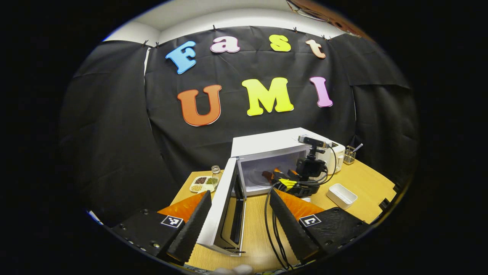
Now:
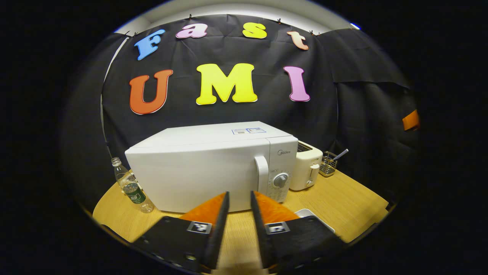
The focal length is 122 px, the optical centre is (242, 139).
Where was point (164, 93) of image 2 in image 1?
[218, 106]
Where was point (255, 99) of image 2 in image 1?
[292, 108]
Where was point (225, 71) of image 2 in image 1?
[265, 85]
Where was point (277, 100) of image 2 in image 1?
[308, 107]
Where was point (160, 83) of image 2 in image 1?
[212, 97]
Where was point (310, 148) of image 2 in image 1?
[336, 144]
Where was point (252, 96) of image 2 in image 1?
[290, 105]
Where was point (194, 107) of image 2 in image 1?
[245, 118]
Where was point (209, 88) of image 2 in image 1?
[255, 101]
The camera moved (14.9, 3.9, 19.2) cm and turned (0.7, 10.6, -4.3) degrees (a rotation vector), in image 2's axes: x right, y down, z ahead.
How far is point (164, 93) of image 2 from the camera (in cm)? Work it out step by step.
Same point in image 1: (218, 106)
Lens distortion: too large to triangulate
Depth ≈ 52.3 cm
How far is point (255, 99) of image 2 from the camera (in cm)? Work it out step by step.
Same point in image 1: (292, 108)
Lens distortion: too large to triangulate
Depth ≈ 66.9 cm
